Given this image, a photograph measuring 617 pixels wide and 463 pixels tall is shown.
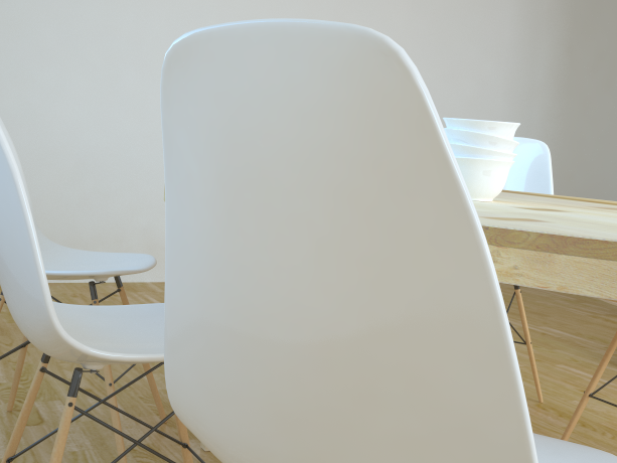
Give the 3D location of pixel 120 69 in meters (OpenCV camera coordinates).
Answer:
(-1.00, -0.86, 4.84)

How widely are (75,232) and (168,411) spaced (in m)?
2.37

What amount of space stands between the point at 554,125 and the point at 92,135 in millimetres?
3196

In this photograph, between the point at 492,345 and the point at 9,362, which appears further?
the point at 9,362

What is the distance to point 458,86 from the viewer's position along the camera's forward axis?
5796mm

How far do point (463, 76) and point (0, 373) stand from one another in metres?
3.77

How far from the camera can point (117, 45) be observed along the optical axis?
482cm

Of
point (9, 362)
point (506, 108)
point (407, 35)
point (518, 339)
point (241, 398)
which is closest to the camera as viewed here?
point (241, 398)

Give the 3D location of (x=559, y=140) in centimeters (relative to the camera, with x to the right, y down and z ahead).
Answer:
(178, -65, 622)

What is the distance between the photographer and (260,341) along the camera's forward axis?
2.58 ft

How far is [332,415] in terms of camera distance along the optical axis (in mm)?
758

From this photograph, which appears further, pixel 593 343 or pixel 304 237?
pixel 593 343

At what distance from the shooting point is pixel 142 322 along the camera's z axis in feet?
5.56

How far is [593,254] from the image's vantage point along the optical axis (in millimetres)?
987

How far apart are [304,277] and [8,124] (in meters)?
4.23

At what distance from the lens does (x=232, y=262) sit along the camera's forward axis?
0.78 metres

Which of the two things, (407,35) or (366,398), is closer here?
(366,398)

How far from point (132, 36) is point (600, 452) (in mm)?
4245

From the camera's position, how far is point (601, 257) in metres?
0.98

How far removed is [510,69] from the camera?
597 cm

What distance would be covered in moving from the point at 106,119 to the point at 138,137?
20 cm

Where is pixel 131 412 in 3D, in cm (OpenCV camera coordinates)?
(-51, 53, 265)

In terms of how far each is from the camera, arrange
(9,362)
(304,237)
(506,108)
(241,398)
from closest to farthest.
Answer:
(304,237)
(241,398)
(9,362)
(506,108)
